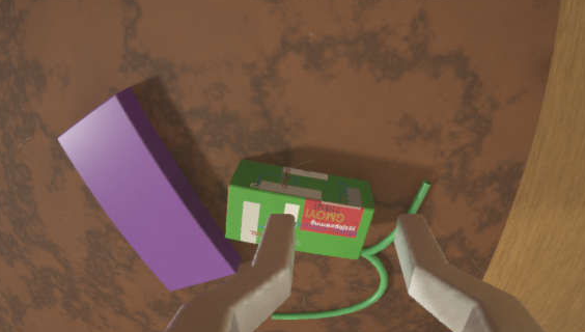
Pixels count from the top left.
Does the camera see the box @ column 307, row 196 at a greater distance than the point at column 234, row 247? no
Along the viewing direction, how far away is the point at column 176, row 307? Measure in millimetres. approximately 316 millimetres
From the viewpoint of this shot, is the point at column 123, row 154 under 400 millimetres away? yes
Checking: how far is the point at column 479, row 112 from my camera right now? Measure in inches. approximately 8.1 inches
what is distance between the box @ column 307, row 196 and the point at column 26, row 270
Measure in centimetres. approximately 37.7 centimetres
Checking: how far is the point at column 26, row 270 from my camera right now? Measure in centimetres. approximately 33.3 centimetres
